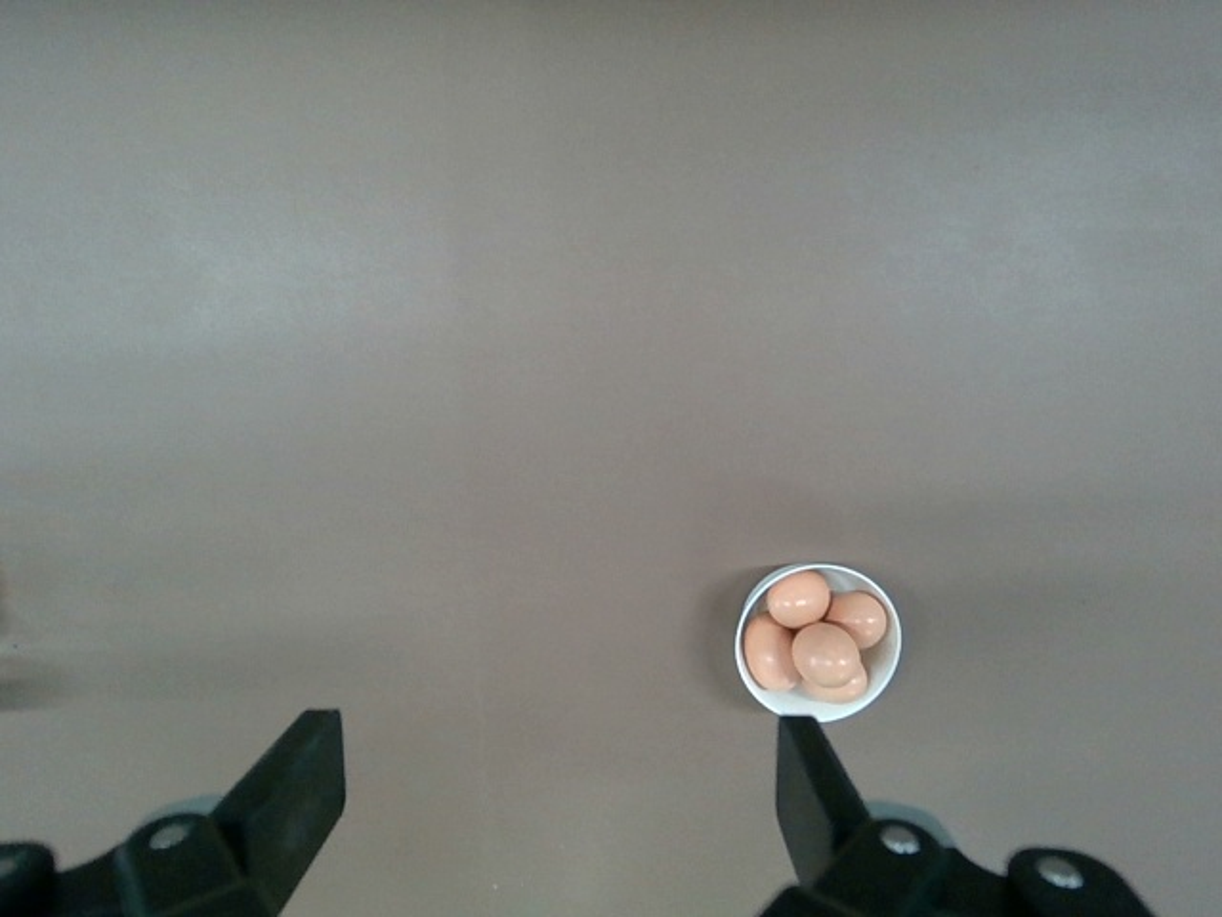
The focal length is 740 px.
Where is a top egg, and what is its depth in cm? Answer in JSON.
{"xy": [799, 597], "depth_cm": 51.7}
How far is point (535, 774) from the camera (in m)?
0.584
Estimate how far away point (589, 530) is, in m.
0.557
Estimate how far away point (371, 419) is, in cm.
54.8
